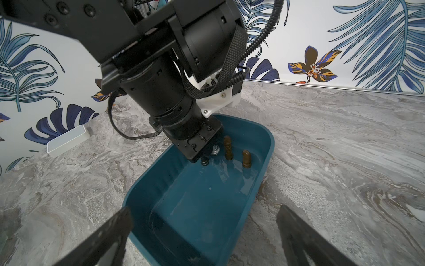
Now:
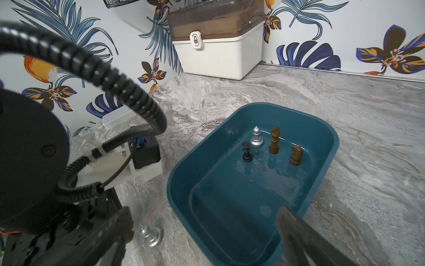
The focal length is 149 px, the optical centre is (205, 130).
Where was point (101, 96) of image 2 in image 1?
[45, 119]
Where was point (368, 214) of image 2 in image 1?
[302, 200]
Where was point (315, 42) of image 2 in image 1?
[258, 58]
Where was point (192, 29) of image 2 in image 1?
hidden
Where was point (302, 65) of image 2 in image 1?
[251, 77]
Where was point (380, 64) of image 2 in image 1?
[306, 75]
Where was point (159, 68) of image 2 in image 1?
hidden
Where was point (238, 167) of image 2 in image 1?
[199, 178]
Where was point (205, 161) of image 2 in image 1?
[165, 177]
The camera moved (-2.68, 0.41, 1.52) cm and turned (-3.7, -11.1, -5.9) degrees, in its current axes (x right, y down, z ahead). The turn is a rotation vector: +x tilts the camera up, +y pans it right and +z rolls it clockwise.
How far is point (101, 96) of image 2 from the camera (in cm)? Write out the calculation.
Same point in image 1: (45, 119)
Lens distortion: small
With the camera's turn undone = (45, 119) rotated by (3.7, 11.1, 5.9) degrees = (98, 99)
Parallax in x = 98 − 101 = -3 px, too small to triangulate
Depth ≈ 58.1 cm
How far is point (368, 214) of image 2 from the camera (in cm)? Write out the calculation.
Same point in image 1: (302, 200)
Lens distortion: small, but non-square pixels can throw off triangulation
Depth ≈ 19.4 cm
